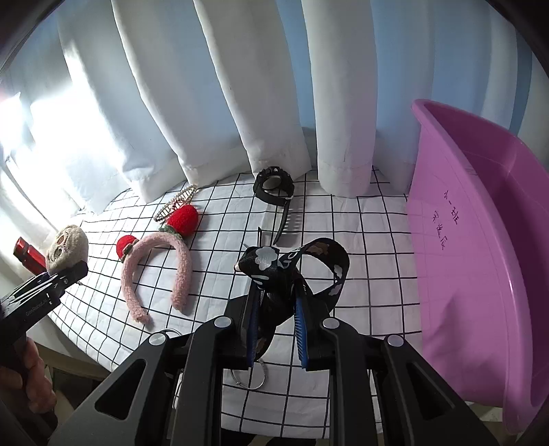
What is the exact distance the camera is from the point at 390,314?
0.225 m

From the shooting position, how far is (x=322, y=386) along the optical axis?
0.625ft

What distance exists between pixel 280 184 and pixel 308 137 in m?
0.102

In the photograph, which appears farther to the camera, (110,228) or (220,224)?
(110,228)

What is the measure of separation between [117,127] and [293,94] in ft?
1.102

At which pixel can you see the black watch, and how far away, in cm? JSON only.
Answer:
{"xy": [274, 187], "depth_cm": 37.4}

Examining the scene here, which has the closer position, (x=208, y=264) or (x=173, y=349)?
(x=173, y=349)

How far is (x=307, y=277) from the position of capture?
10.90 inches

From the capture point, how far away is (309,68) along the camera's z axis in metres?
0.243

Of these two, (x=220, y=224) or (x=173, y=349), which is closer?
(x=173, y=349)

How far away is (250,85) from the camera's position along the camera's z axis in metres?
0.233

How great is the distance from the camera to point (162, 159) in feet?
1.305

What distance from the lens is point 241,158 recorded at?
0.408 meters

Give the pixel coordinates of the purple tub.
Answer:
(480, 240)

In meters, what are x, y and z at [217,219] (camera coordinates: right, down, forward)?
(-0.105, -0.026, 0.366)

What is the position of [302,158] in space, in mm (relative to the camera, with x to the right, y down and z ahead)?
(49, -138, 366)

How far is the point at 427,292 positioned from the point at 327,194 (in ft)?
0.761

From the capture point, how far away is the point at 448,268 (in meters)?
0.146

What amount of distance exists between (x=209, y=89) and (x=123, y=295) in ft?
1.223
